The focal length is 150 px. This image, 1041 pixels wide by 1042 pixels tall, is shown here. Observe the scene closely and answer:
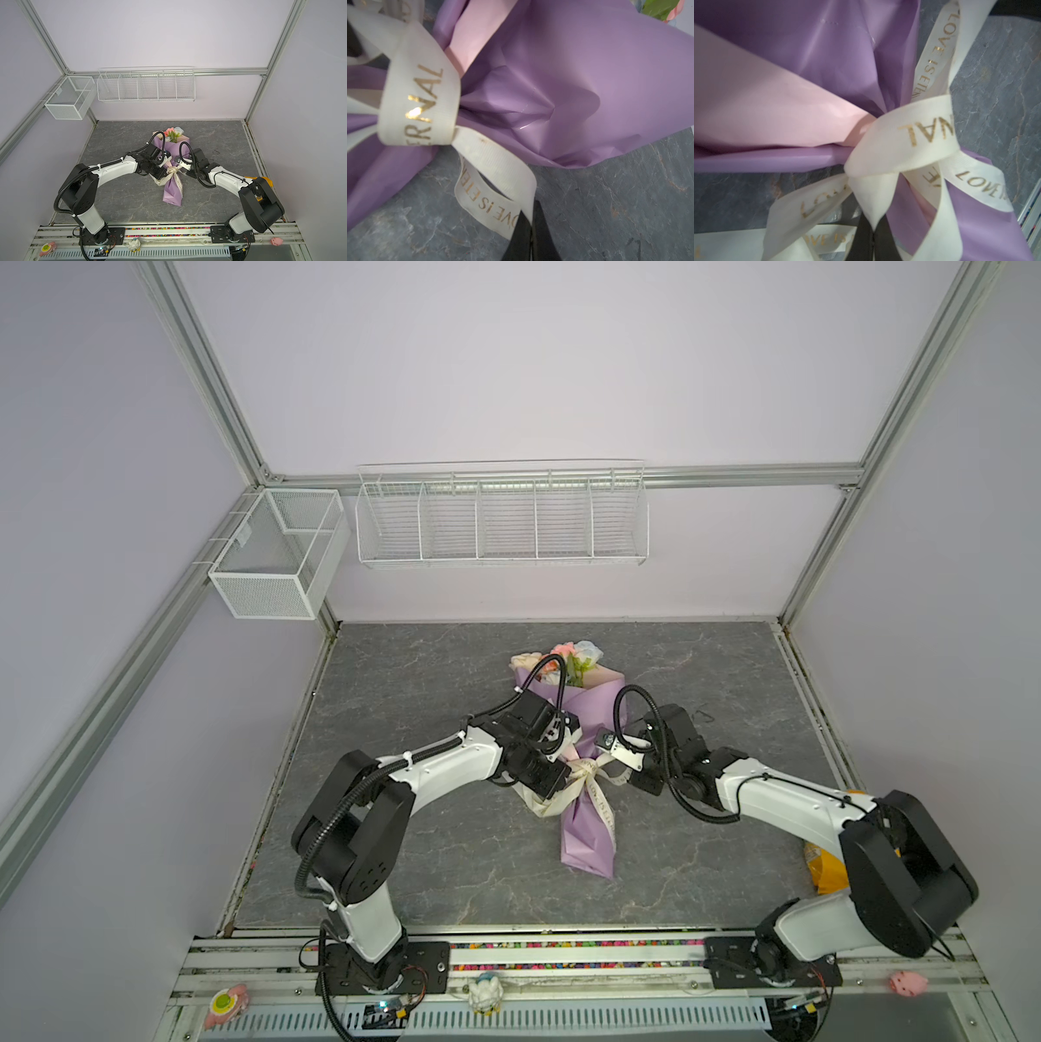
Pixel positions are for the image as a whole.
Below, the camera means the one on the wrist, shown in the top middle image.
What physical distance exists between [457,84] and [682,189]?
0.43 m

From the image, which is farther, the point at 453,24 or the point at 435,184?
the point at 435,184

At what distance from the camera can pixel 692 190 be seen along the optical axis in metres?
0.29

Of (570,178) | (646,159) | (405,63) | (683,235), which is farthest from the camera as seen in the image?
(683,235)

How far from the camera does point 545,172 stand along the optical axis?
0.17 meters

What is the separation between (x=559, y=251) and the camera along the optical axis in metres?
0.17

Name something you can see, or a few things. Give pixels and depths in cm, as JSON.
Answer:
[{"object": "cream ribbon", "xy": [418, 101], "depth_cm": 6.1}]

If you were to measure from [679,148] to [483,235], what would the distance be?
0.40 meters

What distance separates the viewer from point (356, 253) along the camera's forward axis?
4.59 inches

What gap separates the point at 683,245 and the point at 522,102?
41.3cm

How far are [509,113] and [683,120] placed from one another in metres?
0.11

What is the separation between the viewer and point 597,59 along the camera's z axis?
8.2cm

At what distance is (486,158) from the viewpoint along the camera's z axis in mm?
69

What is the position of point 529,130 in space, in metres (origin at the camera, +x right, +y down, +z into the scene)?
(0.008, 0.000, 0.121)

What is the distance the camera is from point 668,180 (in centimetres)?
26.1

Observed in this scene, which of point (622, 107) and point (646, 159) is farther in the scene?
point (646, 159)

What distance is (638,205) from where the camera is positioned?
0.23 m

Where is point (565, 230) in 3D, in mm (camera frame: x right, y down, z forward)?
(55, 112, 176)
